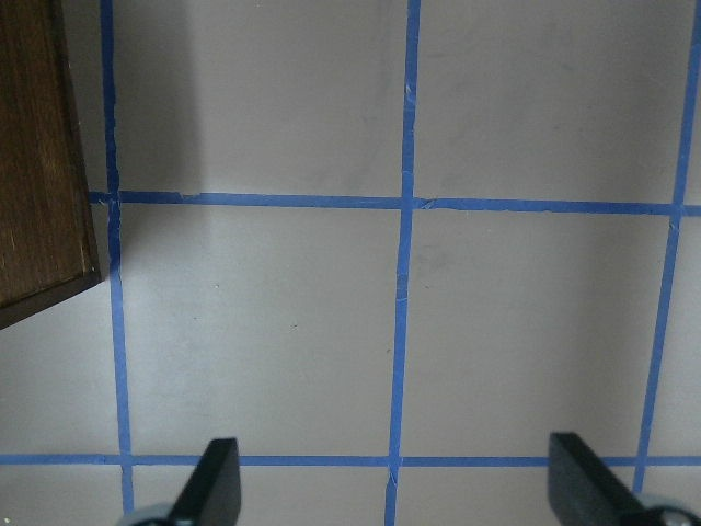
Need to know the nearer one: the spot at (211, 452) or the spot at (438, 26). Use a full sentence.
Looking at the spot at (211, 452) and the spot at (438, 26), the camera sits closer to the spot at (211, 452).

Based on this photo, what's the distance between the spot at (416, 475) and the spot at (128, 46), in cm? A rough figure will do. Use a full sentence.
The direct distance between the spot at (416, 475) and the spot at (128, 46) works out to 46 centimetres.

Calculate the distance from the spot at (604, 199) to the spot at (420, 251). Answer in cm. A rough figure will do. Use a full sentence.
The vector from the spot at (604, 199) to the spot at (420, 251) has a length of 17 centimetres.

